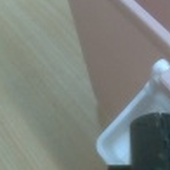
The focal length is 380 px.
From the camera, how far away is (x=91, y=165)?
0.222 metres

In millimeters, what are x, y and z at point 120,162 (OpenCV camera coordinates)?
(9, 20, 94)

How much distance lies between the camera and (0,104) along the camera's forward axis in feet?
0.835

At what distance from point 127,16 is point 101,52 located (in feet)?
0.221

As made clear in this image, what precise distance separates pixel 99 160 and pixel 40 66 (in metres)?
0.081

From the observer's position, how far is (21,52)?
0.275m

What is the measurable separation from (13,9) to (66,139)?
0.388ft

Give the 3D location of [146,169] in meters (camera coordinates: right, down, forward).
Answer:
(0.012, 0.017, 0.074)

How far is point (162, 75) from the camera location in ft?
0.290

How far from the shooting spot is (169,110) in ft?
0.286

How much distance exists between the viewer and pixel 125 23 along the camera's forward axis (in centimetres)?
10.0

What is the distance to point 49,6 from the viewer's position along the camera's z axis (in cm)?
29.5

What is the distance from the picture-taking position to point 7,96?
0.257m

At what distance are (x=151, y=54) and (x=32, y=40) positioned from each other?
193mm

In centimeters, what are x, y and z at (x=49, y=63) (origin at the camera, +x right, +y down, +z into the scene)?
(-2.3, -1.4, 26.6)

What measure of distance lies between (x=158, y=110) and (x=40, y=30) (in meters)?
0.205

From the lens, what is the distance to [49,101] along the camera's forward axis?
0.820ft
